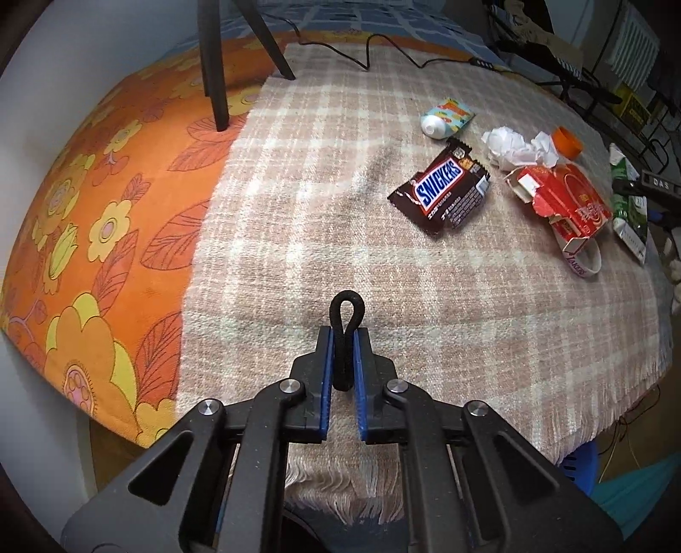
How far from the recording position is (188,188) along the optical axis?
0.184 metres

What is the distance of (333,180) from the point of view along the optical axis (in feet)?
0.580

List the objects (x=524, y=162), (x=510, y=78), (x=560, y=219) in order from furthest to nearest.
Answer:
(x=510, y=78) → (x=524, y=162) → (x=560, y=219)

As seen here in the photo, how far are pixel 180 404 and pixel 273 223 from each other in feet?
0.418

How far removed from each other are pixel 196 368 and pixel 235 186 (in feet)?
0.417

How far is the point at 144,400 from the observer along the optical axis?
0.393 ft

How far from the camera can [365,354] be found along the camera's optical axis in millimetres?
97

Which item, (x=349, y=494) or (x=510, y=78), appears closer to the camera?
(x=349, y=494)

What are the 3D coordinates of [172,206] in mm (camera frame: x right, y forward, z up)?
(-137, 177, 50)

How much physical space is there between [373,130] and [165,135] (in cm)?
22.9

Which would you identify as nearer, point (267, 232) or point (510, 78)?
point (267, 232)

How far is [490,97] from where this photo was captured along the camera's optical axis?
0.259 meters

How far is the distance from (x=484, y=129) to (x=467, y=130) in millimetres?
27

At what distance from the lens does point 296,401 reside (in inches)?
2.89

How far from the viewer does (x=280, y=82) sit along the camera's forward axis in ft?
0.778

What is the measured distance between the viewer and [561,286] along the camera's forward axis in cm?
15.2

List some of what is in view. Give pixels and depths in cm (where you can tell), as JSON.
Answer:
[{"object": "white wristband", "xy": [585, 260]}, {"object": "small tube", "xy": [445, 117], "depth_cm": 20.7}, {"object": "black cable", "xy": [366, 53]}, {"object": "torn red carton", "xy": [562, 200], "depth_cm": 14.0}, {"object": "black hair tie", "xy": [347, 336]}, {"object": "plaid blanket", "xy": [298, 238], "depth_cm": 15.8}]

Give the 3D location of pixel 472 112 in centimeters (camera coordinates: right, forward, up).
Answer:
(14.7, 22.9, 17.5)
